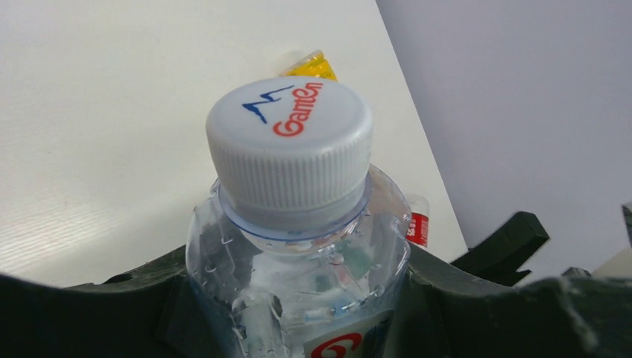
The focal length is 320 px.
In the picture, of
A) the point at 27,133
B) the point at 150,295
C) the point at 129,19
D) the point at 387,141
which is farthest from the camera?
the point at 387,141

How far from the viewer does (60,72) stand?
0.315 meters

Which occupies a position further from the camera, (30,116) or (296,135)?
(30,116)

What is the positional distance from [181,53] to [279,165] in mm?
400

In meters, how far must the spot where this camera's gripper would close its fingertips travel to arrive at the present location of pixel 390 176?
0.488

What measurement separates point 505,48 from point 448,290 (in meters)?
0.689

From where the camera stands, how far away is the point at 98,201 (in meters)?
0.316

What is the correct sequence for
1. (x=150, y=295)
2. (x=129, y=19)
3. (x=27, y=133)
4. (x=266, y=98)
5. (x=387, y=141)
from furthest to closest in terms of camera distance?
(x=387, y=141) → (x=129, y=19) → (x=27, y=133) → (x=266, y=98) → (x=150, y=295)

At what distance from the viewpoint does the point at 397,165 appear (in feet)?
2.097

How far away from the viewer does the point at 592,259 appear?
0.652m

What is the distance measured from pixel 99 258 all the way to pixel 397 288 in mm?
325

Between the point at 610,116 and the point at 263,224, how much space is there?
0.705 meters

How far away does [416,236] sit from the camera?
53.9cm

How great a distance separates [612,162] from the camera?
572 mm

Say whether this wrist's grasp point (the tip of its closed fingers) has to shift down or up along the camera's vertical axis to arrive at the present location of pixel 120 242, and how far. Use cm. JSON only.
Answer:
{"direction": "down", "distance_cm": 4.3}

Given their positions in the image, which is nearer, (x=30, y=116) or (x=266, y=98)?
(x=266, y=98)

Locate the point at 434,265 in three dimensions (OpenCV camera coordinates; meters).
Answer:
(0.030, 0.022, 0.085)

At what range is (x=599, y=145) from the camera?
573 millimetres

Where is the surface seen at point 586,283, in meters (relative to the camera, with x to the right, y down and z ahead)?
(0.028, 0.010, 0.033)

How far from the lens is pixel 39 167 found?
0.292m

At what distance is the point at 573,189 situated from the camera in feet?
2.059

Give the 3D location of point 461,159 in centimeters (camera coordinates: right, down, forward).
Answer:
(32.4, -5.3, 73.8)

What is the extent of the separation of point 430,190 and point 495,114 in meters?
0.203

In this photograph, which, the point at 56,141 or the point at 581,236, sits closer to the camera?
the point at 56,141

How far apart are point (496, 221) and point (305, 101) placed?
0.790 meters

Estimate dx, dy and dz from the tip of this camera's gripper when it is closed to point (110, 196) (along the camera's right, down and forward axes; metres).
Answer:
(-0.207, -0.002, 0.174)

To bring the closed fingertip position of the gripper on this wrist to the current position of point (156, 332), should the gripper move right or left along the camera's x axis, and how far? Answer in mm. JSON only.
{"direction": "left", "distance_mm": 27}
